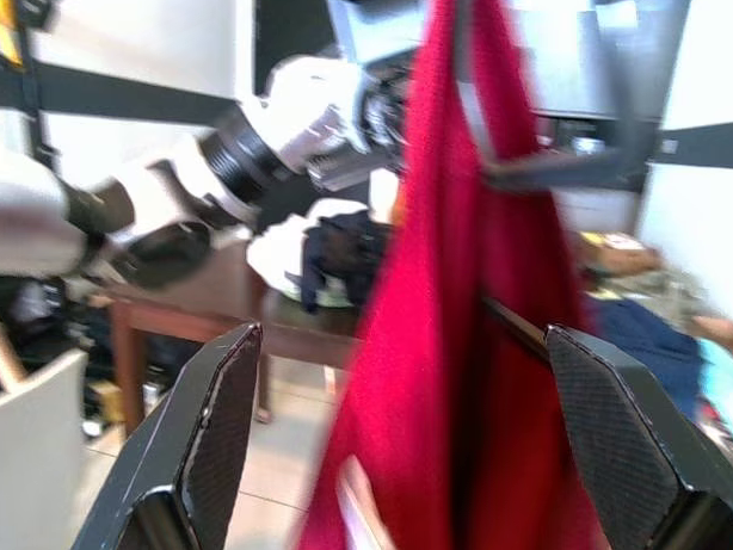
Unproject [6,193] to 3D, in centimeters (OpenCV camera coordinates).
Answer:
(-18.1, -4.1, 24.0)

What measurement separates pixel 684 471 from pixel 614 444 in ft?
0.051

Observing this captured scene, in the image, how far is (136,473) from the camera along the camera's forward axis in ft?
0.219

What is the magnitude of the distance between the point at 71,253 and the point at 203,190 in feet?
0.302

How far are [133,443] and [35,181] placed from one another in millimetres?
245

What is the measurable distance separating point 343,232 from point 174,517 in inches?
27.96

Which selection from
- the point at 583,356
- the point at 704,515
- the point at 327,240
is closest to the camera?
the point at 704,515

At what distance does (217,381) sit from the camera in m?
0.082

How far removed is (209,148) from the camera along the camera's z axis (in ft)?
1.083

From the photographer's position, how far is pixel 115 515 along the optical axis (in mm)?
62

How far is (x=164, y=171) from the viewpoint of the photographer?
0.328 meters

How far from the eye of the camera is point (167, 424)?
74 mm

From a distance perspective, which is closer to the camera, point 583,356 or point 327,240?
point 583,356

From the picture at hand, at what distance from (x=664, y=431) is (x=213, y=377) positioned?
0.237 feet

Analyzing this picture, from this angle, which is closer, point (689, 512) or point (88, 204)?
point (689, 512)

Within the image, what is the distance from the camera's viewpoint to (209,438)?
74 mm

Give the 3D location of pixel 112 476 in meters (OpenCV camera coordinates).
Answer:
(-0.036, 0.029, 0.068)

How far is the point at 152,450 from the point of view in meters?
0.069

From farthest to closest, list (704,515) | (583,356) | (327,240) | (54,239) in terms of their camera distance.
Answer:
(327,240) > (54,239) > (583,356) > (704,515)

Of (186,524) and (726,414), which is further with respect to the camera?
(726,414)

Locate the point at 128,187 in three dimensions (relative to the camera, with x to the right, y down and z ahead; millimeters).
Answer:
(-156, -57, 313)

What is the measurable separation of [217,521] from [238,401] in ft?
0.065

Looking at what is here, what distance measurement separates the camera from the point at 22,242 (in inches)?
10.09
